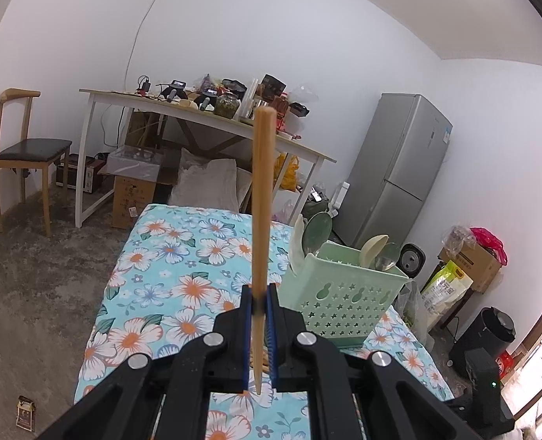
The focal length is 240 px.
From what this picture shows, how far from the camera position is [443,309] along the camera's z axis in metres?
1.244

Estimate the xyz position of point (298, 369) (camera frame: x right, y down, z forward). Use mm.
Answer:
(10, 48, 67)

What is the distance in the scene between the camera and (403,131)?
1811 millimetres

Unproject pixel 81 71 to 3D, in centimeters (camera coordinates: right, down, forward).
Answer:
(-133.8, -113.3, 109.1)

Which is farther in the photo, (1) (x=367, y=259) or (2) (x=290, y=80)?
(2) (x=290, y=80)

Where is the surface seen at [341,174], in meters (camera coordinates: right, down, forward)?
(0.757, -0.492, 2.472)

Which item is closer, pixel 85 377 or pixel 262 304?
pixel 262 304

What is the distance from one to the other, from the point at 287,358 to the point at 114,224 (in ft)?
4.530

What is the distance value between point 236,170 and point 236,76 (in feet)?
3.392

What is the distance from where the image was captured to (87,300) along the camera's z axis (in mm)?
678

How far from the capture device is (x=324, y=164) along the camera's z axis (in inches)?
93.93

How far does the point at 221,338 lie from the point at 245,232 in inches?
17.36

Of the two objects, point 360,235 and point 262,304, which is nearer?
point 262,304

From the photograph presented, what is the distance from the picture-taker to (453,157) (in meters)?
1.889

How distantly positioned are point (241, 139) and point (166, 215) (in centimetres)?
148.7

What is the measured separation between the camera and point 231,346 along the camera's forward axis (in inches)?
3.00

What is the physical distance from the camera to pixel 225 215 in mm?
544

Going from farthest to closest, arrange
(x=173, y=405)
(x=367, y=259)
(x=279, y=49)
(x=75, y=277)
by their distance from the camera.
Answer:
(x=279, y=49), (x=75, y=277), (x=367, y=259), (x=173, y=405)

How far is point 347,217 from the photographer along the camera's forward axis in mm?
2334

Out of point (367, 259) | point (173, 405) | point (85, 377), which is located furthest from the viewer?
point (367, 259)

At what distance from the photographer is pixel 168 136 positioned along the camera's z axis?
1.896 metres

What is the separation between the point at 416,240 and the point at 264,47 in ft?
7.849

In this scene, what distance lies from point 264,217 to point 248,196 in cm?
167.4
